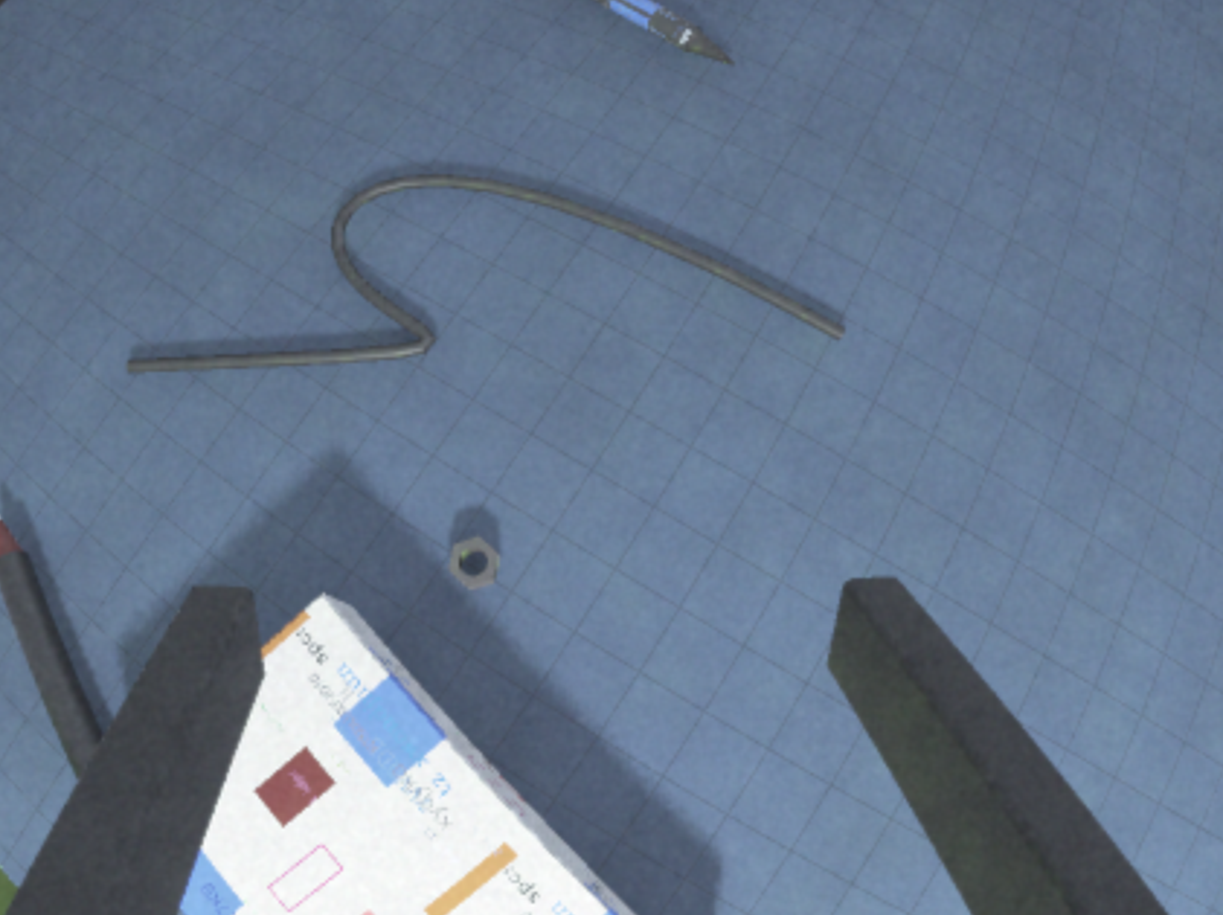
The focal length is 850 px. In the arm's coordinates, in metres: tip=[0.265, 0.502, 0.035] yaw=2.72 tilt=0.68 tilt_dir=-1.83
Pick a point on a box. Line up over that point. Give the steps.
Box: at (376, 808)
Where the gripper would land if it went straight down: (575, 676)
Error right in the image ≈ -0.049 m
Error up in the image ≈ -0.035 m
Image right, in the arm's axes = (cos(yaw), sin(yaw)) = (cos(2.72), sin(2.72)) = (-0.912, 0.409)
Image up, in the arm's axes = (-sin(yaw), cos(yaw)) = (-0.409, -0.912)
Move = error right × image right + error up × image up = -0.049 × (-0.912, 0.409) + (-0.035) × (-0.409, -0.912) = (0.059, 0.012) m
Target = tip + move = (0.265, 0.502) + (0.059, 0.012) = (0.324, 0.514) m
Distance to move = √(0.059² + 0.012²) = 0.060 m
Already lined up (within 0.02 m)? 0.060 ≥ 0.02, so no
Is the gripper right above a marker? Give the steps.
Marker: at (45, 649)
Where the gripper would land if it went straight down: (575, 676)
Error right in the image ≈ -0.162 m
Error up in the image ≈ 0.002 m
Image right, in the arm's axes = (cos(yaw), sin(yaw)) = (cos(2.72), sin(2.72)) = (-0.912, 0.409)
Image up, in the arm's axes = (-sin(yaw), cos(yaw)) = (-0.409, -0.912)
Move = error right × image right + error up × image up = -0.162 × (-0.912, 0.409) + 0.002 × (-0.409, -0.912) = (0.147, -0.068) m
Target = tip + move = (0.265, 0.502) + (0.147, -0.068) = (0.412, 0.434) m
Distance to move = √(0.147² + (-0.068)²) = 0.162 m
Lined up (within 0.02 m)? 0.162 ≥ 0.02, so no
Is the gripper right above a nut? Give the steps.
Nut: at (466, 550)
Where the gripper would land if it went straight down: (575, 676)
Error right in the image ≈ -0.030 m
Error up in the image ≈ 0.036 m
Image right, in the arm's axes = (cos(yaw), sin(yaw)) = (cos(2.72), sin(2.72)) = (-0.912, 0.409)
Image up, in the arm's axes = (-sin(yaw), cos(yaw)) = (-0.409, -0.912)
Move = error right × image right + error up × image up = -0.030 × (-0.912, 0.409) + 0.036 × (-0.409, -0.912) = (0.013, -0.045) m
Target = tip + move = (0.265, 0.502) + (0.013, -0.045) = (0.278, 0.457) m
Distance to move = √(0.013² + (-0.045)²) = 0.047 m
Lined up (within 0.02 m)? 0.047 ≥ 0.02, so no
